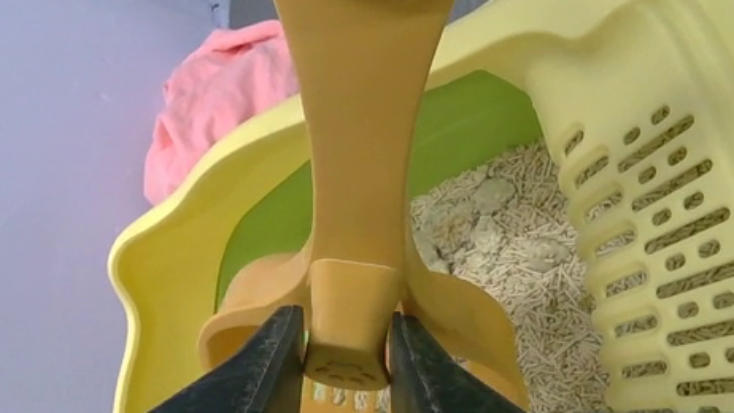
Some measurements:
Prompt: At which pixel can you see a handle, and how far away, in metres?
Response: (x=361, y=105), 0.104 metres

